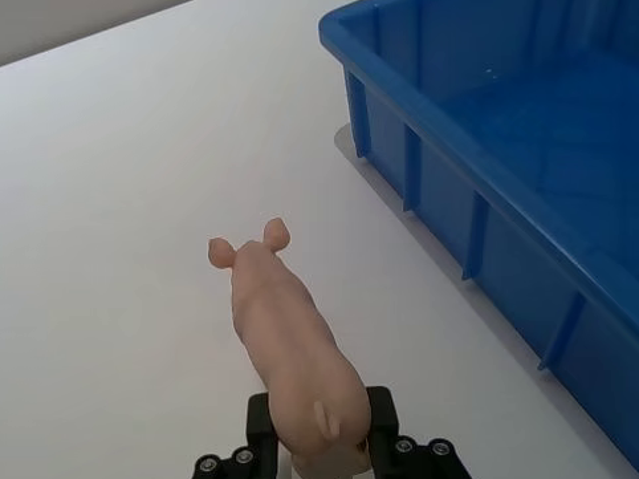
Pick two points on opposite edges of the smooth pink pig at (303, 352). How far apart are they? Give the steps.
Physical span ≈ 2.3 cm
Opposite edges: (257, 371), (334, 340)
Span in the image = sqrt((334 - 257)^2 + (371 - 340)^2) = 83 px
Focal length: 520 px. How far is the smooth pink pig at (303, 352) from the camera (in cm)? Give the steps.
Depth = focal length * physical span / span in the image = 520 * 2.3 / 83 = 14.4 cm
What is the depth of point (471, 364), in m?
0.20
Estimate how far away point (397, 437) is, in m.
0.14
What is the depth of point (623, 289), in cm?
12.4
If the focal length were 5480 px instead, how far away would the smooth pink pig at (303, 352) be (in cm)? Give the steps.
Depth = focal length * physical span / span in the image = 5480 * 2.3 / 83 = 151.9 cm
